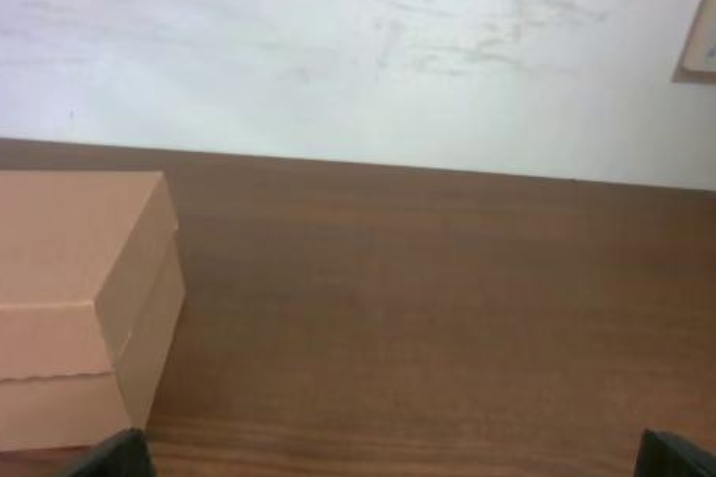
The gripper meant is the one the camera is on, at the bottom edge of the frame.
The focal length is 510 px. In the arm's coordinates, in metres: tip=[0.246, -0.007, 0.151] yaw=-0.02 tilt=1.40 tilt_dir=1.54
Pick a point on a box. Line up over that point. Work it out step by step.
Box: at (44, 286)
Spot straight below the gripper: below the picture
Error right in the picture ≈ -0.152 m
Error up in the picture ≈ 0.116 m
Picture right, in the arm's axes = (cos(yaw), sin(yaw)) = (cos(-0.02), sin(-0.02)) = (1.000, -0.020)
Picture up, in the arm's axes = (-sin(yaw), cos(yaw)) = (0.020, 1.000)
Move = error right × picture right + error up × picture up = -0.152 × (1.000, -0.020) + 0.116 × (0.020, 1.000) = (-0.150, 0.119) m
Target = tip + move = (0.246, -0.007) + (-0.150, 0.119) = (0.096, 0.112) m
Distance to move = √((-0.150)² + 0.119²) = 0.191 m
Lined up before moving (within 0.02 m)? 0.191 ≥ 0.02, so no
